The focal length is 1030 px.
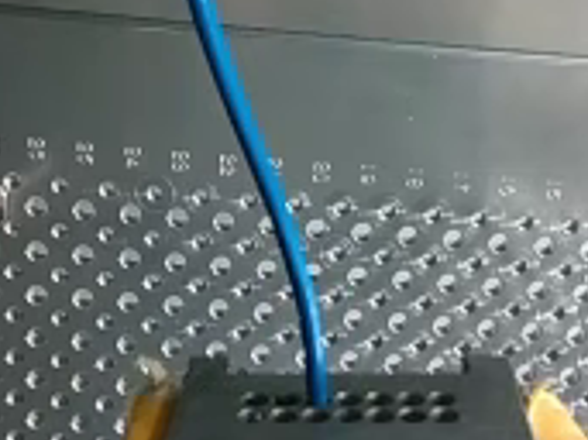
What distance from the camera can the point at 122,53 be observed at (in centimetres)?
43.1

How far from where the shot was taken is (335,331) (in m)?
0.46

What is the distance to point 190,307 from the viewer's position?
1.501 ft

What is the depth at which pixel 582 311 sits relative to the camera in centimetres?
45.3

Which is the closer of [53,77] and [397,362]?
[53,77]

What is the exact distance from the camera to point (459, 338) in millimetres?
458

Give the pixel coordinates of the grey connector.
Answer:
[349, 427]

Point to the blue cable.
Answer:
(238,122)

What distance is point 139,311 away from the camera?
0.46 metres

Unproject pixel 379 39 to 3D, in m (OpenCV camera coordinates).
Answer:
(0.035, -0.074, 0.428)

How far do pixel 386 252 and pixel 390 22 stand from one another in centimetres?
9.8

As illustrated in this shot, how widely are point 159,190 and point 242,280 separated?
0.05 meters

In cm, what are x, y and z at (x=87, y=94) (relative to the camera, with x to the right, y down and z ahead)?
(-8.5, -5.1, 43.5)

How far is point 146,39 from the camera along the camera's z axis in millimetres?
429

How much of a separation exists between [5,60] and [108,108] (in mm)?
45

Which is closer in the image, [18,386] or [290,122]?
[290,122]

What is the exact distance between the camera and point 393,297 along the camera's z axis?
0.45m

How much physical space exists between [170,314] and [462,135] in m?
0.15
